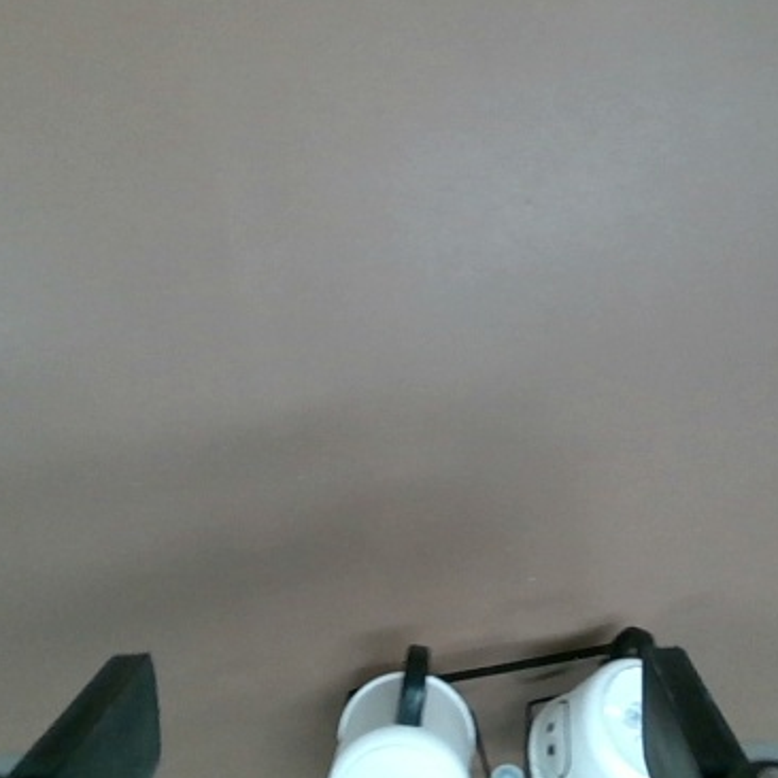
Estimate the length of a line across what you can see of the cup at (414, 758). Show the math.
Physical size ≈ 8.3 cm
Endpoints: (339, 744), (468, 769)
Apparent size = √((468 − 339)² + (769 − 744)²) = 131 px
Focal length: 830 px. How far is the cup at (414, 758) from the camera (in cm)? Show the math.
Distance = focal length × physical size / apparent size = 830 × 8.3 / 131 = 52.6 cm
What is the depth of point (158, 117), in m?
0.593
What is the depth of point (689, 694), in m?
0.128
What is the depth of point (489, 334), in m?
0.615
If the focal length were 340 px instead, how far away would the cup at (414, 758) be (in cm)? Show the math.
Distance = focal length × physical size / apparent size = 340 × 8.3 / 131 = 21.5 cm
